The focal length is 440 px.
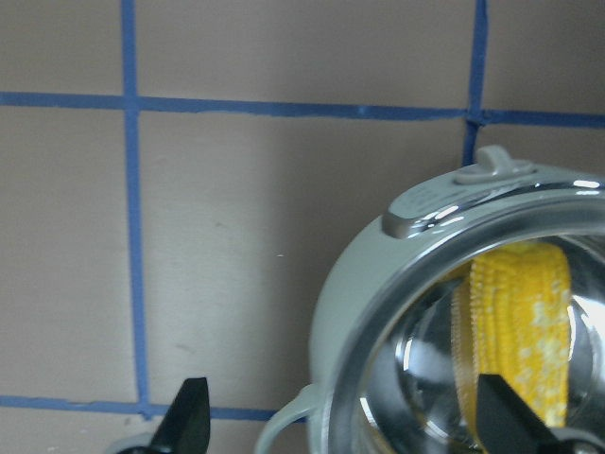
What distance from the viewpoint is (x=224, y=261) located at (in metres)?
0.332

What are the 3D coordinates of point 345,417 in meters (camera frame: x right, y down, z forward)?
(0.019, 0.090, 0.209)

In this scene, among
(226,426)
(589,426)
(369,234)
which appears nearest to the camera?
(369,234)

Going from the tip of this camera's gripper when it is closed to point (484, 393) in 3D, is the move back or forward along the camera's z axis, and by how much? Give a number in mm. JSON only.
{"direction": "back", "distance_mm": 22}

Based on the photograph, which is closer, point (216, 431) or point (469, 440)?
point (469, 440)

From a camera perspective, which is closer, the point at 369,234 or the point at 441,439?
the point at 369,234

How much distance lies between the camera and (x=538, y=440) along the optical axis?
0.358 ft

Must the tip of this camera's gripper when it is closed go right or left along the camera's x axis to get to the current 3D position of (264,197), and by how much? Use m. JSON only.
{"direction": "left", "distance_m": 0.043}

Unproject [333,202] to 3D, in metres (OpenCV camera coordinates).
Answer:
(0.021, -0.019, 0.323)

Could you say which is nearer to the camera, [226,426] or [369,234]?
[369,234]

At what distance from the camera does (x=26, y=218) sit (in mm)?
332

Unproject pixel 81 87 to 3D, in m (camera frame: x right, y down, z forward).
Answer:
(-0.162, -0.102, 0.317)

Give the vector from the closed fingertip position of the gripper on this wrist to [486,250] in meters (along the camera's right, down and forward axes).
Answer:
(0.069, -0.048, 0.038)

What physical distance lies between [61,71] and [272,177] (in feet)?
0.558

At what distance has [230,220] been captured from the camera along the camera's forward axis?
327 millimetres

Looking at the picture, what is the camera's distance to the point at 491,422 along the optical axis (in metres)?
0.134

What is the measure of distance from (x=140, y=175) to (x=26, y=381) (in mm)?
194

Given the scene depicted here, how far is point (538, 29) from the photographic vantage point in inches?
11.87

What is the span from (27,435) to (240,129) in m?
0.305

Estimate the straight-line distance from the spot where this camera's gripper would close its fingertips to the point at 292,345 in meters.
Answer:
0.184

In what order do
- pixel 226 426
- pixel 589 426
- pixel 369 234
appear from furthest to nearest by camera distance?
pixel 226 426
pixel 589 426
pixel 369 234

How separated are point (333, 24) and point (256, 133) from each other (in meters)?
0.093

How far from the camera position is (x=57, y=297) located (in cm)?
34.0

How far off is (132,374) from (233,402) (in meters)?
0.082

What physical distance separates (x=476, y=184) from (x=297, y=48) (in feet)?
0.538

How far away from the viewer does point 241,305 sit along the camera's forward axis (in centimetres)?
33.6

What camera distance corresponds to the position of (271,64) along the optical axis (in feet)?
1.018
